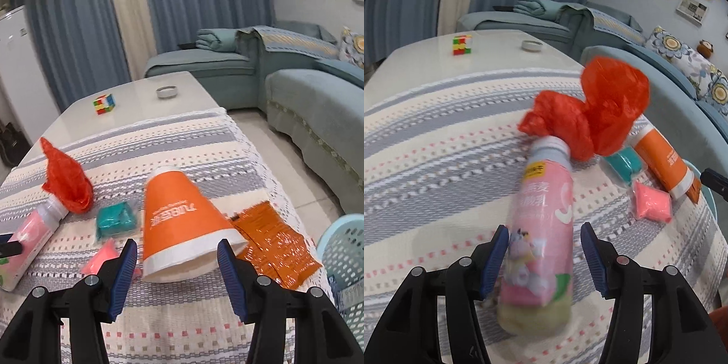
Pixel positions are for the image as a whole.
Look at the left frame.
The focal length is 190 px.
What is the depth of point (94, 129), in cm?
48.4
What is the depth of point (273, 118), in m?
0.96
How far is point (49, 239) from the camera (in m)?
0.24
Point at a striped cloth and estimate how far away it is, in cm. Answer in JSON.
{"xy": [179, 336], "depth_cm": 13.9}
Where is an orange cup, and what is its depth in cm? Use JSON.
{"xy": [179, 226], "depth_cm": 16.5}
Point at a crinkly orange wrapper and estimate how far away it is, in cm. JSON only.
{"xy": [274, 248], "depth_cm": 16.9}
